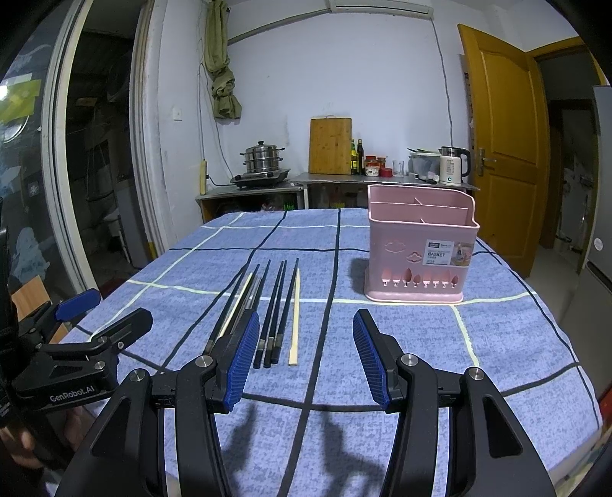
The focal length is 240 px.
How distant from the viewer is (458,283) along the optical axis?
26.6 cm

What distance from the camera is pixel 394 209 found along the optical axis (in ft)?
0.962

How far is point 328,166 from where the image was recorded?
1632mm

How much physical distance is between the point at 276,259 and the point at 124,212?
6.377 feet

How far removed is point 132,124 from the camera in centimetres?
99.3

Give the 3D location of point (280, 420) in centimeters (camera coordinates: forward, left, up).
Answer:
(15.9, 1.9, -13.4)

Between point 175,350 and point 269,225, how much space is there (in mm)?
440

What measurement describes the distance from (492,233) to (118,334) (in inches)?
75.04

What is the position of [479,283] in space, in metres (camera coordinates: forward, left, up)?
(0.297, -0.278, -0.042)

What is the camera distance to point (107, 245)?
2.436m

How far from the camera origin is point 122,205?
5.150ft

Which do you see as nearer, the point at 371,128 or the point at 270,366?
the point at 270,366

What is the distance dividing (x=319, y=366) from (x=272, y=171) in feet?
4.756

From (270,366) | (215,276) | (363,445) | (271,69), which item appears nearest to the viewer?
(363,445)

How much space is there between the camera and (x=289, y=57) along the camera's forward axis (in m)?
1.353

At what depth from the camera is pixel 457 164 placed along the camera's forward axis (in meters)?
1.096

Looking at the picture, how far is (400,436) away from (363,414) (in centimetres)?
13.7

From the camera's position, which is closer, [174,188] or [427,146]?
[174,188]

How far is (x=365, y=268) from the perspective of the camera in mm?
383

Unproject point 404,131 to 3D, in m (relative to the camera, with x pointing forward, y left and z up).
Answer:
(1.462, -0.748, 0.939)

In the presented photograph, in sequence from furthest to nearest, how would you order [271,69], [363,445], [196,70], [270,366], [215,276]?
[271,69] > [196,70] > [215,276] > [270,366] > [363,445]

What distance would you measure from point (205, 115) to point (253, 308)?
5.575 feet

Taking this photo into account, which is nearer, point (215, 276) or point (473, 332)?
point (473, 332)
